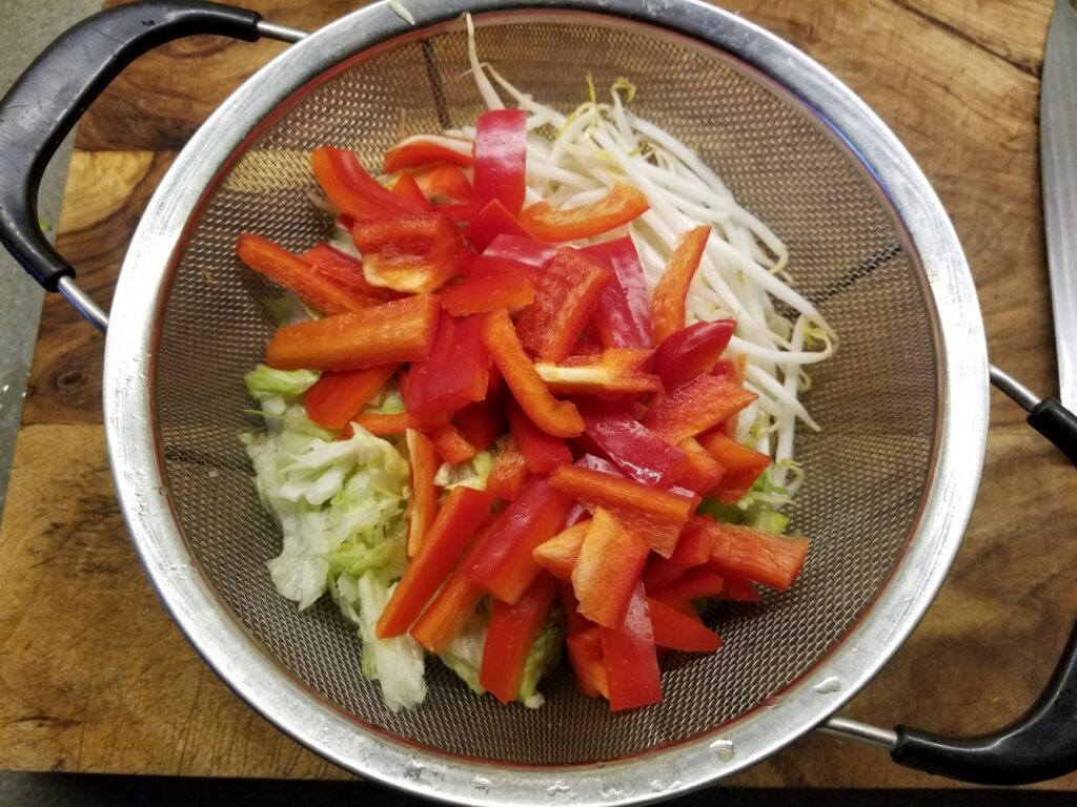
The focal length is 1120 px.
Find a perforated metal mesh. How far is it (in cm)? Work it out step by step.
Position in the image: (840, 398)
Edge pixels: (162, 339), (932, 409)
Apparent size = √((932 - 162)² + (409 - 339)²) = 773 px
Actual size ≈ 22.0 cm
Depth = focal length × actual size / apparent size = 1120 × 22.0 / 773 = 31.9 cm
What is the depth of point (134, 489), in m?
0.28
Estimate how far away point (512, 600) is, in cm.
27.9
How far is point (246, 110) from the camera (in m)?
0.30
